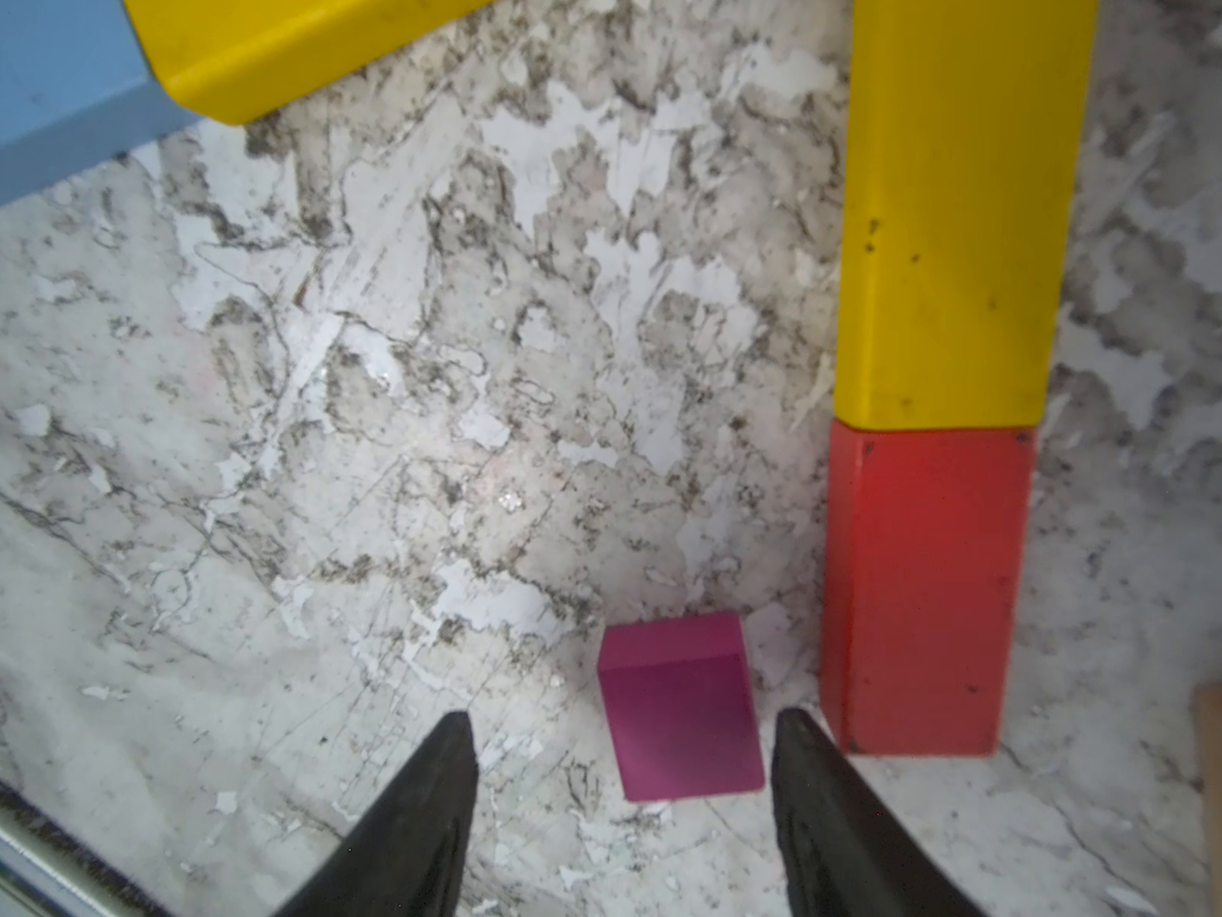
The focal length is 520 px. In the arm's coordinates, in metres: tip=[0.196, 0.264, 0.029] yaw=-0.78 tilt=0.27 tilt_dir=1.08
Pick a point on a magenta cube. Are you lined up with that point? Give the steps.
Magenta cube: at (679, 711)
Going straight down, the gripper lands at: (617, 705)
Gap right in the picture ≈ 0.013 m
Gap up in the picture ≈ 0.000 m
Picture right, in the arm's axes = (cos(yaw), sin(yaw)) = (cos(-0.78), sin(-0.78)) = (0.711, -0.703)
Picture up, in the arm's axes = (-sin(yaw), cos(yaw)) = (0.703, 0.711)
Move = gap right · picture right + gap up · picture up = 0.013 · (0.711, -0.703) + 0.000 · (0.703, 0.711) = (0.009, -0.009) m
Target = tip + move = (0.196, 0.264) + (0.009, -0.009) = (0.205, 0.255) m
Distance to move = √(0.009² + (-0.009)²) = 0.013 m
Lined up (within 0.02 m)? 0.013 < 0.02, so yes
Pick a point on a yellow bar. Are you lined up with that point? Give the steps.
Yellow bar: at (957, 204)
Going straight down, the gripper lands at: (617, 705)
Gap right in the picture ≈ 0.052 m
Gap up in the picture ≈ 0.087 m
Picture right, in the arm's axes = (cos(yaw), sin(yaw)) = (cos(-0.78), sin(-0.78)) = (0.711, -0.703)
Picture up, in the arm's axes = (-sin(yaw), cos(yaw)) = (0.703, 0.711)
Move = gap right · picture right + gap up · picture up = 0.052 · (0.711, -0.703) + 0.087 · (0.703, 0.711) = (0.098, 0.025) m
Target = tip + move = (0.196, 0.264) + (0.098, 0.025) = (0.294, 0.289) m
Distance to move = √(0.098² + 0.025²) = 0.101 m
Lined up (within 0.02 m)? 0.101 ≥ 0.02, so no
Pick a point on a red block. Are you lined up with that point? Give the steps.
Red block: at (926, 582)
Going straight down, the gripper lands at: (617, 705)
Gap right in the picture ≈ 0.056 m
Gap up in the picture ≈ 0.029 m
Picture right, in the arm's axes = (cos(yaw), sin(yaw)) = (cos(-0.78), sin(-0.78)) = (0.711, -0.703)
Picture up, in the arm's axes = (-sin(yaw), cos(yaw)) = (0.703, 0.711)
Move = gap right · picture right + gap up · picture up = 0.056 · (0.711, -0.703) + 0.029 · (0.703, 0.711) = (0.060, -0.019) m
Target = tip + move = (0.196, 0.264) + (0.060, -0.019) = (0.256, 0.245) m
Distance to move = √(0.060² + (-0.019)²) = 0.063 m
Lined up (within 0.02 m)? 0.063 ≥ 0.02, so no
